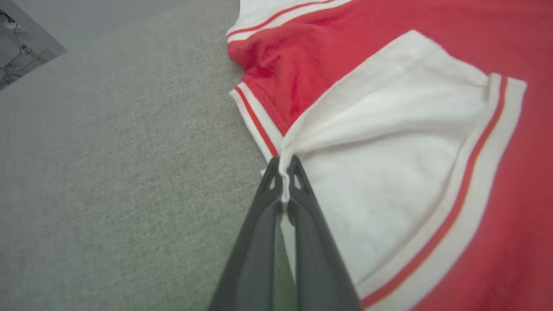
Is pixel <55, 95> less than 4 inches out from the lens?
no
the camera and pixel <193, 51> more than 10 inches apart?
no
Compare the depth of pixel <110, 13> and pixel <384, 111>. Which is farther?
pixel <110, 13>
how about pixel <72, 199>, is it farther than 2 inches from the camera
yes
